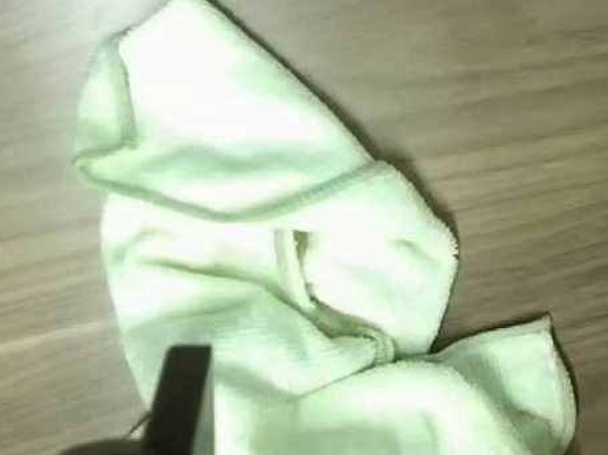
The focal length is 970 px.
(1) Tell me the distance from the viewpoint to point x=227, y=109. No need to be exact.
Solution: 37 centimeters
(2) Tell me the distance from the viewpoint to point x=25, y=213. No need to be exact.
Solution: 41 centimeters
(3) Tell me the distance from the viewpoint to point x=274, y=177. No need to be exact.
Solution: 36 centimeters
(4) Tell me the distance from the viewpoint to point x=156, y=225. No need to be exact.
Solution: 37 centimeters
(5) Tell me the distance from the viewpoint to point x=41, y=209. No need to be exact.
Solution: 40 centimeters
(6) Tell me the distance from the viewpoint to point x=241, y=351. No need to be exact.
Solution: 36 centimeters
